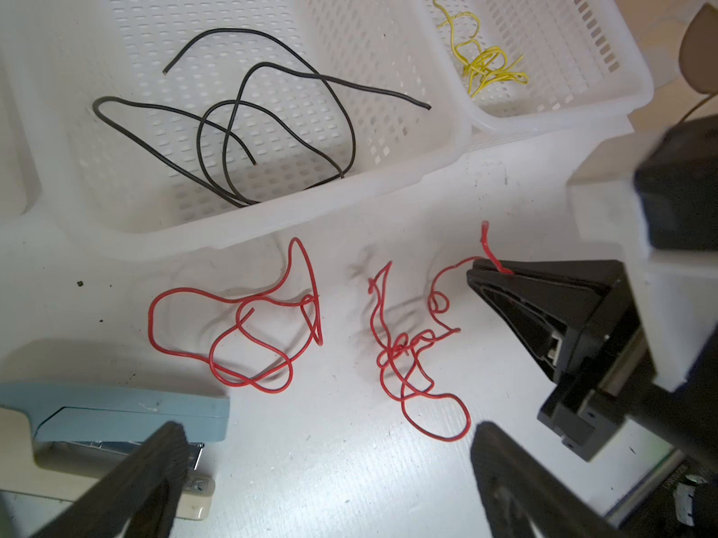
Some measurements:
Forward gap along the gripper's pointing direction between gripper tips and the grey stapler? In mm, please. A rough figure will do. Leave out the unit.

54

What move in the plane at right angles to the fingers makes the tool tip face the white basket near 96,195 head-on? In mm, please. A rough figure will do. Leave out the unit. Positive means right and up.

[-123, 49]

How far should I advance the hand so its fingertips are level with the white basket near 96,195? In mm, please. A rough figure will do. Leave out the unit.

99

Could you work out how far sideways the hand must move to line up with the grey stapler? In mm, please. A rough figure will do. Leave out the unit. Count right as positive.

-169

